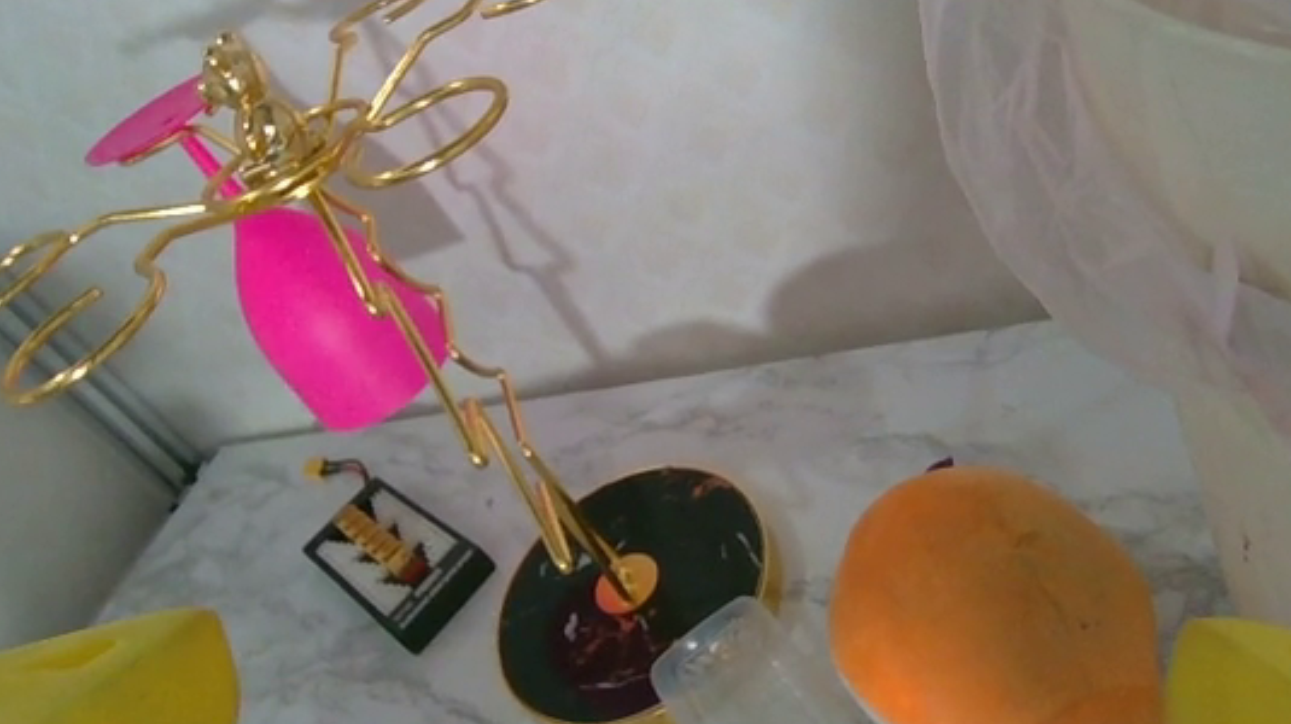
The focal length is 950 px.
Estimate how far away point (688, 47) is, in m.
0.477
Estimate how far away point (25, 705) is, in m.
0.070
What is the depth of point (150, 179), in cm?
61.7
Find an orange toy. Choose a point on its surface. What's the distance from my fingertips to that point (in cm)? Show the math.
Where the fingertips would meet: pixel (700, 666), depth: about 9.3 cm
Orange toy: pixel (992, 619), depth: about 32.2 cm
Forward = object depth - fingertip depth = 32.2 - 9.3 = 22.9 cm
Right of the fingertips: about 10.1 cm
Down from the fingertips: about 7.3 cm
Total distance = sqrt(forward^2 + right^2 + down^2) = sqrt(22.9^2 + 10.1^2 + 7.3^2) = 26.1 cm
